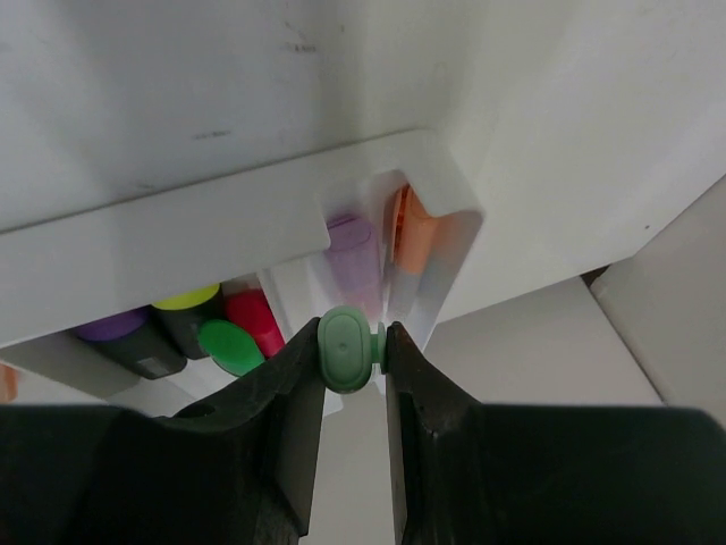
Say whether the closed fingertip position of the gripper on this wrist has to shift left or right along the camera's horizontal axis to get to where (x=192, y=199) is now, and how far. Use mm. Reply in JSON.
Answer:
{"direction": "left", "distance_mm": 51}

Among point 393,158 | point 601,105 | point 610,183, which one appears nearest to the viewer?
point 393,158

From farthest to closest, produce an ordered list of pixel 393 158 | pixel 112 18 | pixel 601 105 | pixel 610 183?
pixel 610 183 > pixel 601 105 > pixel 393 158 > pixel 112 18

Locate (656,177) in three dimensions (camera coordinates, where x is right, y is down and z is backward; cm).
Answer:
(17.6, -5.7, -27.4)

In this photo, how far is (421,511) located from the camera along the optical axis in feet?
0.209

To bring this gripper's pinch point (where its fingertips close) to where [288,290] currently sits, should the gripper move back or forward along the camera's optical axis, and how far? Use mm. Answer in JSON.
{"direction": "forward", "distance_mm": 69}

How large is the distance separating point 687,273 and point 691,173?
117mm

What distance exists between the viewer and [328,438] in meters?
0.393

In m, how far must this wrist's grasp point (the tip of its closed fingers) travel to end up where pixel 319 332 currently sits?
0.022

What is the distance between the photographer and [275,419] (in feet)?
0.252

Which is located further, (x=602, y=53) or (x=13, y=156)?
(x=602, y=53)

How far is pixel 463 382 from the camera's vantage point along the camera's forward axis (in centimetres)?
42.2

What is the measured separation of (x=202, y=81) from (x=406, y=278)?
129mm

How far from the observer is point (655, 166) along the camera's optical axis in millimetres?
258

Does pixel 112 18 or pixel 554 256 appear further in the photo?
pixel 554 256

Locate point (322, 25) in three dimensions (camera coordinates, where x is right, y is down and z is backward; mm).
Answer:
(-13, -62, -112)

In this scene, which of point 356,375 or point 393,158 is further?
point 393,158

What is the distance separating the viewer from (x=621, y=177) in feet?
0.839

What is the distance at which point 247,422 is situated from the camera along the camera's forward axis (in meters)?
0.063

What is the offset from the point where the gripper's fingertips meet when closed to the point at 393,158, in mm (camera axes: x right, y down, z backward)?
(13, -57, -4)

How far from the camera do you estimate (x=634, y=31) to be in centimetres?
15.3

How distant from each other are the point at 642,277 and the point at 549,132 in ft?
0.966

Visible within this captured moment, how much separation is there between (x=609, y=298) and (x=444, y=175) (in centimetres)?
39.0

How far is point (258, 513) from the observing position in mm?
69

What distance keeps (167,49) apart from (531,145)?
14.9 centimetres

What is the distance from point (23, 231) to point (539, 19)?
0.554 feet

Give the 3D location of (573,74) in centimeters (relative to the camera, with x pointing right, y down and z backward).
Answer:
(7.3, -7.1, -16.2)
